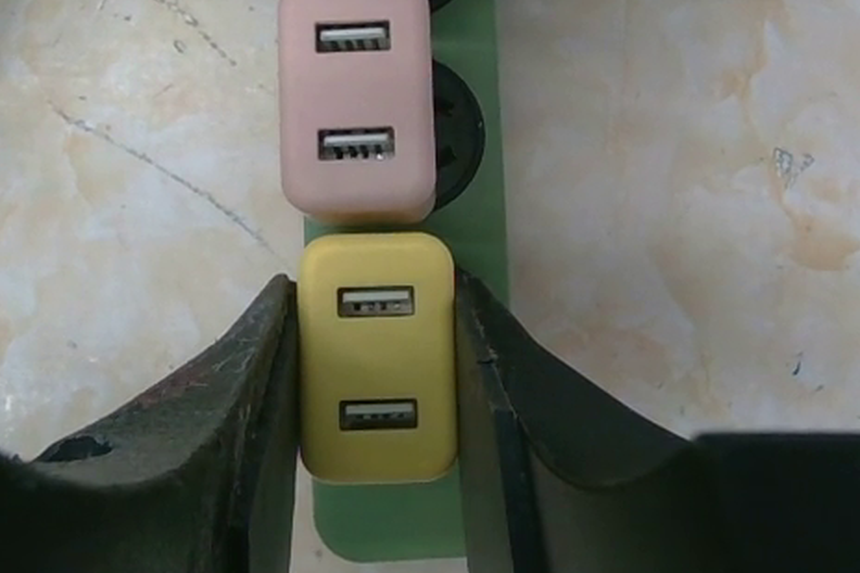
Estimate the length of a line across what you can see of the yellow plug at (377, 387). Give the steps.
Physical span ≈ 3.9 cm
Edge pixels: (374, 235), (379, 483)
Span in the image = √((379 - 374)² + (483 - 235)²) = 248 px
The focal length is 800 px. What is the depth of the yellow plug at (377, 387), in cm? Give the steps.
Distance = focal length × physical span / span in the image = 800 × 3.9 / 248 = 12.6 cm
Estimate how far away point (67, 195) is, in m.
0.217
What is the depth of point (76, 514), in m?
0.043
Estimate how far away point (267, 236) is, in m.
0.219
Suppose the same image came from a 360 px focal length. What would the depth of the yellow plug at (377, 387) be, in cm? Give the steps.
Distance = focal length × physical span / span in the image = 360 × 3.9 / 248 = 5.7 cm
